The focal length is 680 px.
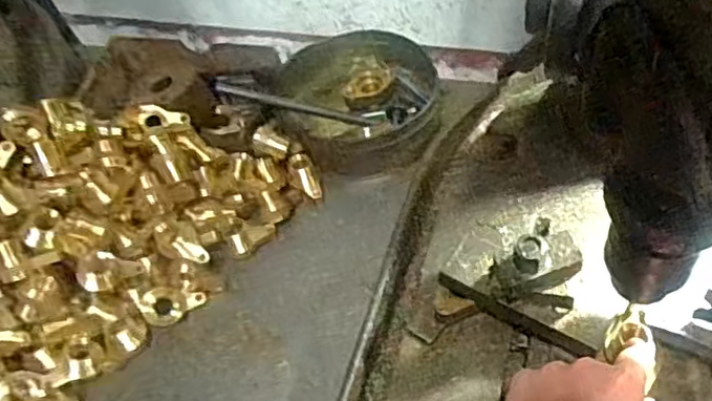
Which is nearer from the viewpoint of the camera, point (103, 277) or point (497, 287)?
point (497, 287)

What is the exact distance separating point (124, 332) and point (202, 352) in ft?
0.199

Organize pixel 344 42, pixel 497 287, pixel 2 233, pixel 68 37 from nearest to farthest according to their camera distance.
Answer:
pixel 497 287 < pixel 2 233 < pixel 344 42 < pixel 68 37

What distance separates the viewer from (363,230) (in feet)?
2.062

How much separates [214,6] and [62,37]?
71.4 centimetres

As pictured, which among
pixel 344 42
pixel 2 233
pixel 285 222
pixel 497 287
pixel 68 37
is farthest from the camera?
pixel 68 37

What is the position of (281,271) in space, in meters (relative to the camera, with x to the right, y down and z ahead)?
(-0.060, 0.062, 0.602)

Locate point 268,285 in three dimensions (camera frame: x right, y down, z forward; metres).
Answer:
(-0.069, 0.073, 0.596)

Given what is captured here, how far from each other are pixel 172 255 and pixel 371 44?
30.0cm

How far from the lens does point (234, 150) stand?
63.8 centimetres

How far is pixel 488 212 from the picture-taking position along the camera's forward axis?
0.524 metres

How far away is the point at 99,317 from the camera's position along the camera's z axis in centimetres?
58.4

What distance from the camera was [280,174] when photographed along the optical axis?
647 millimetres

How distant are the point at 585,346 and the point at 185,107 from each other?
0.439 meters

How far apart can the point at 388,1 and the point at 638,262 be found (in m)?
1.067

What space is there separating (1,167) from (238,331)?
20.8 cm

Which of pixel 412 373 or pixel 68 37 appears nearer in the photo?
pixel 412 373

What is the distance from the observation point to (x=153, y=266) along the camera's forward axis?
60.8cm

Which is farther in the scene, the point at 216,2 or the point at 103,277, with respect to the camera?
the point at 216,2

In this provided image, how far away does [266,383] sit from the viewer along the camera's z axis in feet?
1.778

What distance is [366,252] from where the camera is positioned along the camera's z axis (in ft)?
2.010

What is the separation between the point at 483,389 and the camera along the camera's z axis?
1.432 feet

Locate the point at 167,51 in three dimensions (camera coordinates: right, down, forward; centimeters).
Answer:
(-18.1, -14.6, 75.1)
